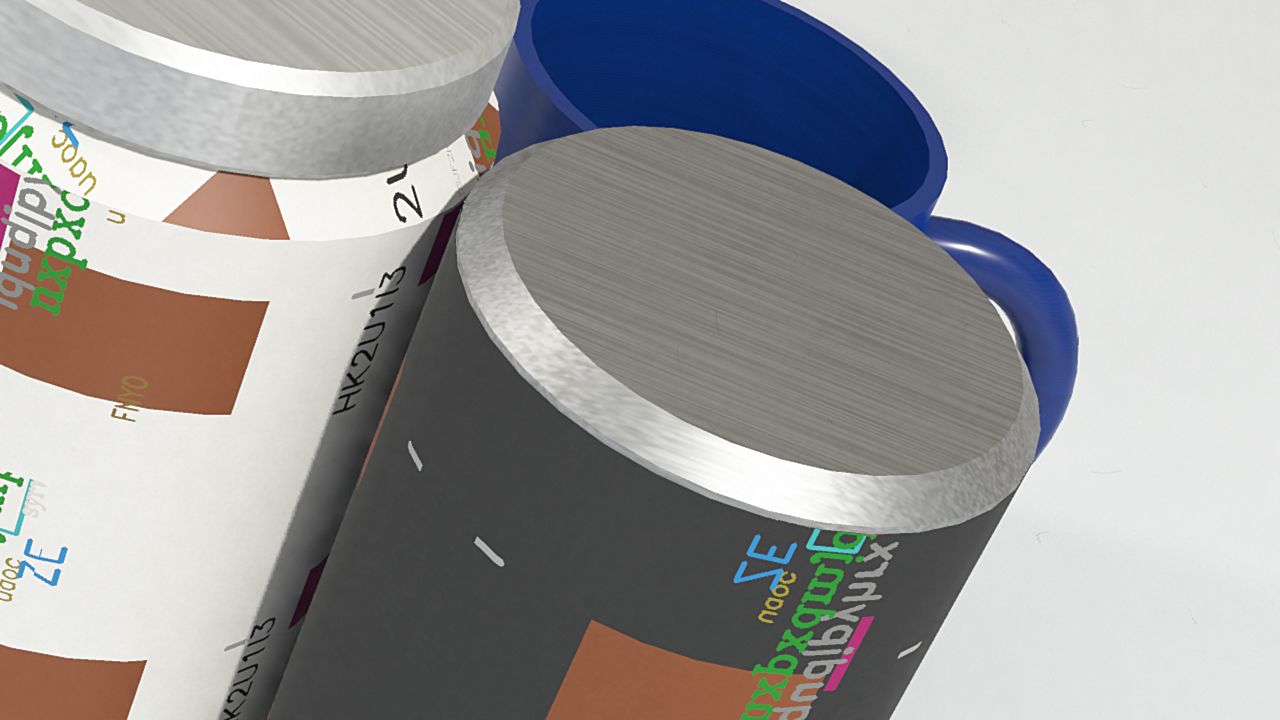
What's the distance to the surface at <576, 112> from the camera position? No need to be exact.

39 cm

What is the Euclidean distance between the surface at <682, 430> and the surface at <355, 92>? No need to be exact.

6 cm

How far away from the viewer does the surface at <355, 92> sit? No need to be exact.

31 cm

